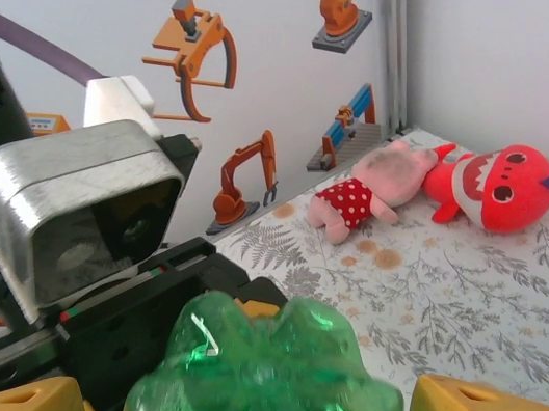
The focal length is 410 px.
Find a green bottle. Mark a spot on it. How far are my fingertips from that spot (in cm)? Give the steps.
Where the fingertips would meet: at (246, 397), depth ≈ 9.4 cm
Green bottle: at (258, 407), depth ≈ 8.2 cm
Forward = object depth − fingertip depth = 8.2 − 9.4 = -1.2 cm
Right of the fingertips ≈ 0.2 cm
Down from the fingertips ≈ -0.2 cm
Total distance = √(forward² + right² + down²) = √((-1.2)² + 0.2² + (-0.2)²) = 1.2 cm
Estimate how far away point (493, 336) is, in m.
0.479
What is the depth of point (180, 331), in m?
0.104
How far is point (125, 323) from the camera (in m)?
0.144
